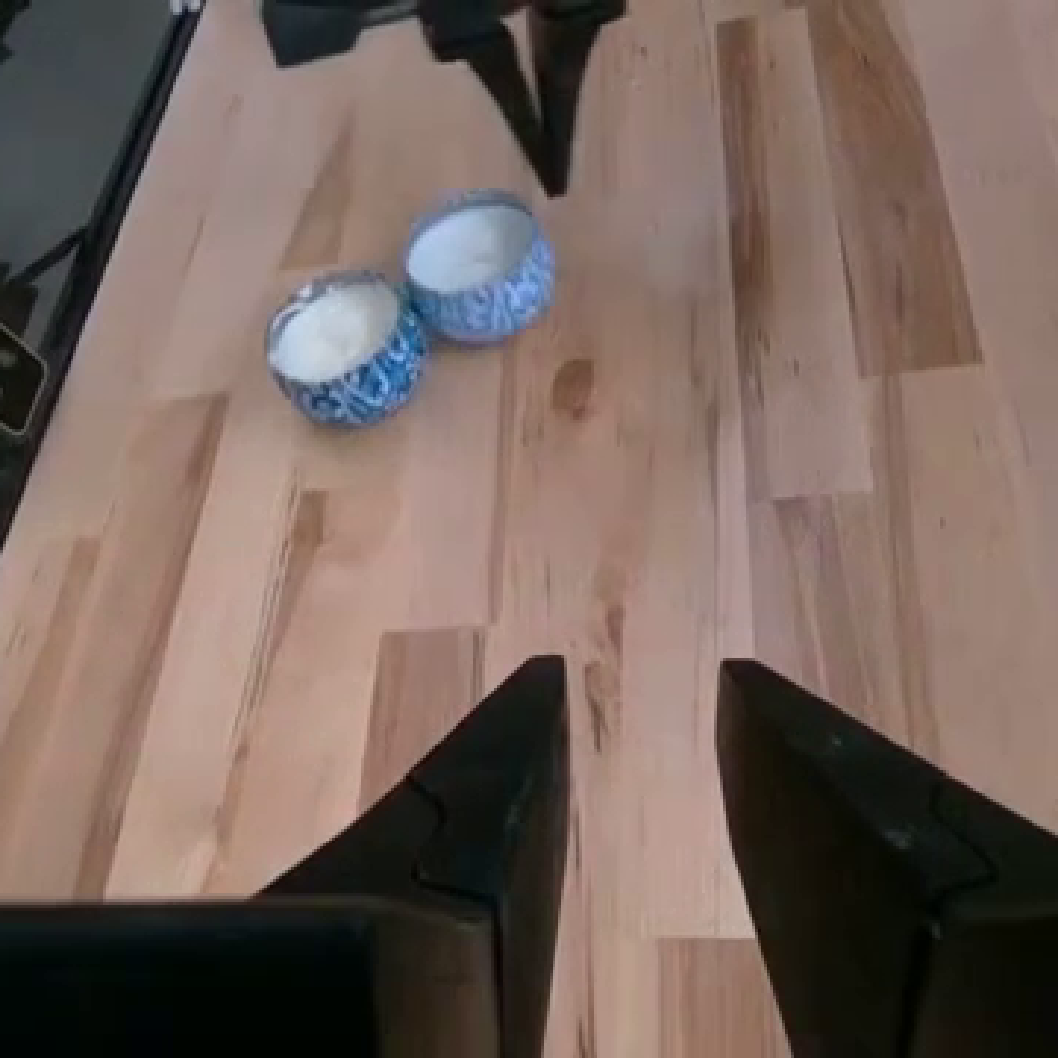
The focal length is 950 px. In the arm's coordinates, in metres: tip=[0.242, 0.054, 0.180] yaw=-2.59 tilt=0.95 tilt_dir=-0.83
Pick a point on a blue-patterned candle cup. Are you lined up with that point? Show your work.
Blue-patterned candle cup: pixel (480, 260)
Going straight down, the gripper lands at: (778, 952)
Gap right in the image ~ -0.089 m
Gap up in the image ~ 0.262 m
Image right, in the arm's axes = (cos(yaw), sin(yaw)) = (cos(-2.59), sin(-2.59)) = (-0.852, -0.524)
Image up, in the arm's axes = (-sin(yaw), cos(yaw)) = (0.524, -0.852)
Move = gap right * image right + gap up * image up = -0.089 * (-0.852, -0.524) + 0.262 * (0.524, -0.852) = (0.213, -0.177) m
New position = tip + move = (0.242, 0.054) + (0.213, -0.177) = (0.455, -0.123) m
Length of the move = sqrt(0.213**2 + (-0.177)**2) = 0.277 m
Lined up (within 0.02 m)? 0.277 >= 0.02, so no
